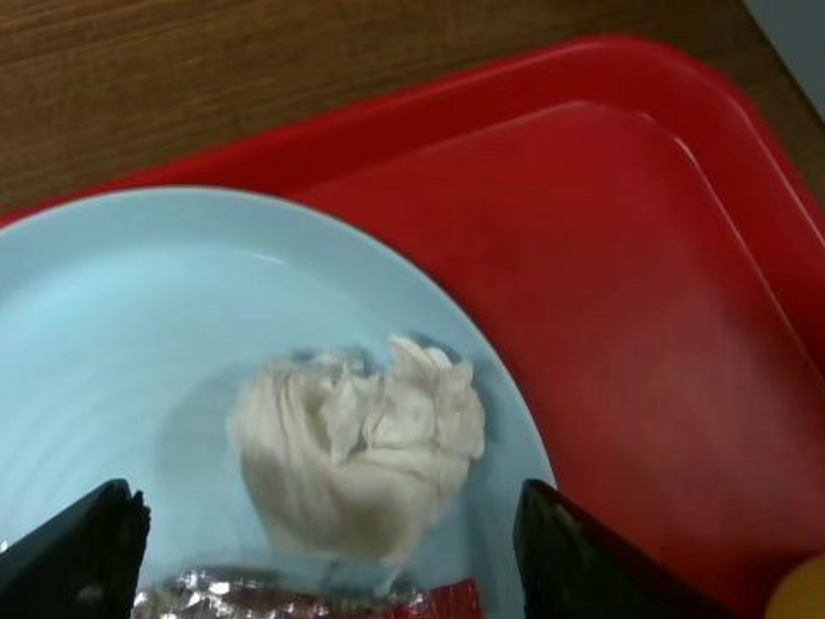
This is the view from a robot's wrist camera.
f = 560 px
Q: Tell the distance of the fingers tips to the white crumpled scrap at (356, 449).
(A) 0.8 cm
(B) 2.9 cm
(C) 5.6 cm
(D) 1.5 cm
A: C
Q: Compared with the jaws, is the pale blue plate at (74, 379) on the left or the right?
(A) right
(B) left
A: B
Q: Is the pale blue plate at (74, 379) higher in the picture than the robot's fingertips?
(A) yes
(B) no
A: A
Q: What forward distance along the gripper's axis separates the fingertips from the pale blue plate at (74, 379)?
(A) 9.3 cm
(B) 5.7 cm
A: B
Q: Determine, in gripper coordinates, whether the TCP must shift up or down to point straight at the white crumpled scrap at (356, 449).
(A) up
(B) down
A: B
